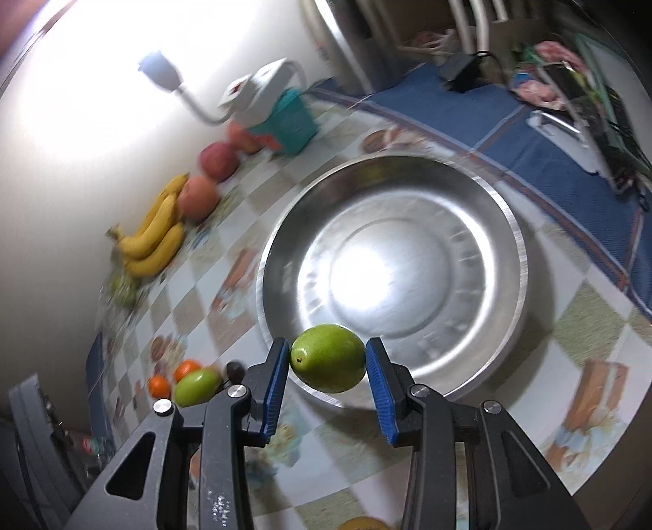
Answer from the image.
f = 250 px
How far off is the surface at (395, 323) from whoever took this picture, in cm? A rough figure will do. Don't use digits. Nineteen centimetres.
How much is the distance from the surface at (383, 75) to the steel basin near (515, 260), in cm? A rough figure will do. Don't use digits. Thirty-seven centimetres.
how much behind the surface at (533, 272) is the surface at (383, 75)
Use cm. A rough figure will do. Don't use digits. Fifteen centimetres.
